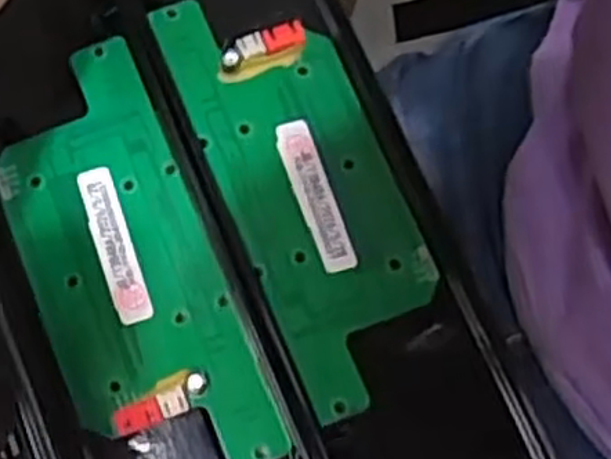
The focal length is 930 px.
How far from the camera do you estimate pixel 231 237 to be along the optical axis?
0.916ft

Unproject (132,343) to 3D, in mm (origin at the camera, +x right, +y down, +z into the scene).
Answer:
(-51, 34, 271)

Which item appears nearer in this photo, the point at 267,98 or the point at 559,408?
the point at 267,98

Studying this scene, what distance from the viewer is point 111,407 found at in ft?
0.868

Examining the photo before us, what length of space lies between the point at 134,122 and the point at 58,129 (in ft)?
0.079

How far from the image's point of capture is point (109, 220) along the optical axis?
0.914ft

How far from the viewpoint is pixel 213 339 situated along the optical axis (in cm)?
27.4

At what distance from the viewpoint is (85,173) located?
11.09 inches

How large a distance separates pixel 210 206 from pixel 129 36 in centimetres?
6.2

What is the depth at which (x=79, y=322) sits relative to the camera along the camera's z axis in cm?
27.1

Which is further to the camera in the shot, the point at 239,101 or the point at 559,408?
the point at 559,408

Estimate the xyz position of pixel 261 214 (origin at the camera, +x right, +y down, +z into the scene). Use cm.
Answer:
(-1.3, -0.4, 28.3)

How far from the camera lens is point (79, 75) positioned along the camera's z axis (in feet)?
0.953

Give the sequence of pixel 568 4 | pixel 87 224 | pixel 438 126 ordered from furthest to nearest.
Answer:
1. pixel 438 126
2. pixel 568 4
3. pixel 87 224

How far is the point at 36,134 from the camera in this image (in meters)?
0.284

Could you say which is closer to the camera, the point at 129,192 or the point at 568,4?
the point at 129,192

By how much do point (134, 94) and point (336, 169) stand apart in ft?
0.221

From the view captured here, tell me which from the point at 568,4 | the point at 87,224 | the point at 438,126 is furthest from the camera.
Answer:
the point at 438,126

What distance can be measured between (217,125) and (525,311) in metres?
0.232

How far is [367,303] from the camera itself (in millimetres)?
283

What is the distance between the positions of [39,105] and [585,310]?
0.249 metres

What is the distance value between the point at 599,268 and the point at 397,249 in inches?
5.99

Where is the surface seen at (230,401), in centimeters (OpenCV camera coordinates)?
(-2.2, 5.0, 27.0)
